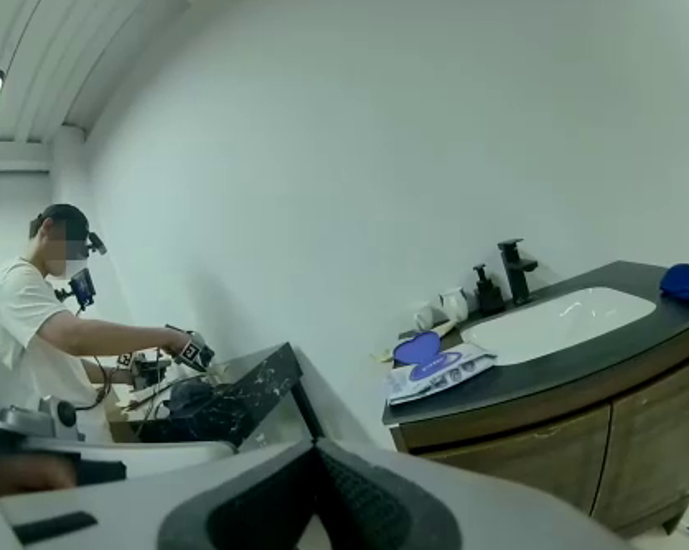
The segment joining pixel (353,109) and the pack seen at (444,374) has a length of 0.862 m.
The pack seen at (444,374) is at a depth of 0.410 m.
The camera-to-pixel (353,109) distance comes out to 0.814 m.
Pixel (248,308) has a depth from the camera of 0.985 m.
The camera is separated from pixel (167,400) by 0.548 m.
